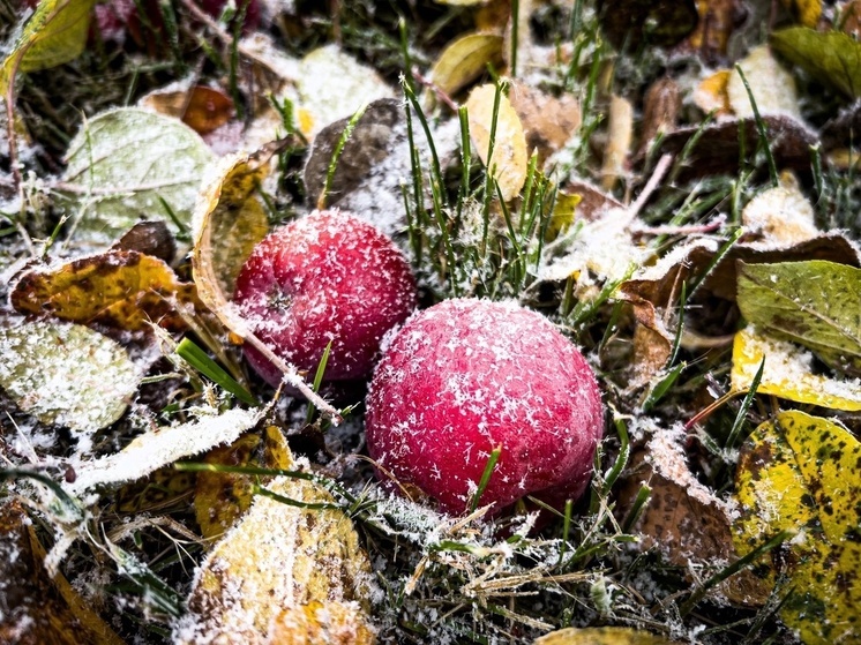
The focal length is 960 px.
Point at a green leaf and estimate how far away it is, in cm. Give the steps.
Position in the image: (133, 172)
Edge pixels: (73, 199), (204, 143)
Apparent size = sqrt((204 - 73)**2 + (199 - 143)**2) = 142 px
Real size ~ 4.7 cm
Depth = focal length * real size / apparent size = 960 * 4.7 / 142 = 31.8 cm
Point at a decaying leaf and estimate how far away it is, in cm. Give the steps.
Position in the image: (165, 449)
Edge pixels: (66, 486), (267, 410)
Apparent size = sqrt((267 - 66)**2 + (486 - 410)**2) = 215 px
Real size ~ 5.6 cm
Depth = focal length * real size / apparent size = 960 * 5.6 / 215 = 25.0 cm
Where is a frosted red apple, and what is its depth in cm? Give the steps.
Position in the image: (484, 405)
Edge pixels: (373, 380), (601, 433)
Apparent size = sqrt((601 - 373)**2 + (433 - 380)**2) = 234 px
Real size ~ 6.1 cm
Depth = focal length * real size / apparent size = 960 * 6.1 / 234 = 25.0 cm
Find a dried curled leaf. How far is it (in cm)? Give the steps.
Position in the image: (107, 292)
Edge pixels: (13, 290), (193, 292)
Apparent size = sqrt((193 - 13)**2 + (292 - 290)**2) = 180 px
Real size ~ 5.2 cm
Depth = focal length * real size / apparent size = 960 * 5.2 / 180 = 27.7 cm
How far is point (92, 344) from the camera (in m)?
0.277
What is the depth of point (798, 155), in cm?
33.9
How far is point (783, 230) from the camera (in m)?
0.310
